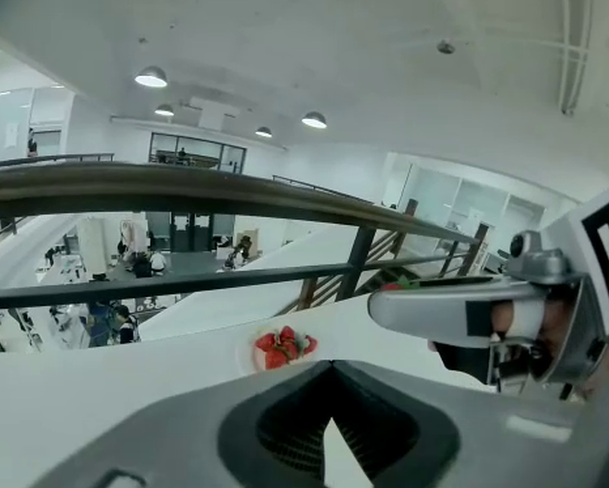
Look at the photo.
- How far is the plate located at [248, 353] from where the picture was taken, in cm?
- That's 29.2 cm.
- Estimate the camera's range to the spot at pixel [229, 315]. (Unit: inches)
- Around 84.0 in.
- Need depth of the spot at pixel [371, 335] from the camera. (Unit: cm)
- 39.6 cm or so.
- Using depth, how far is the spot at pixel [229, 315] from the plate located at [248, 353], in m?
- They're about 2.096 m apart.
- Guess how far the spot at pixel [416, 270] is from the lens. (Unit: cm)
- Maybe 365.3 cm.
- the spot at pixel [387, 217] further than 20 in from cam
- Yes
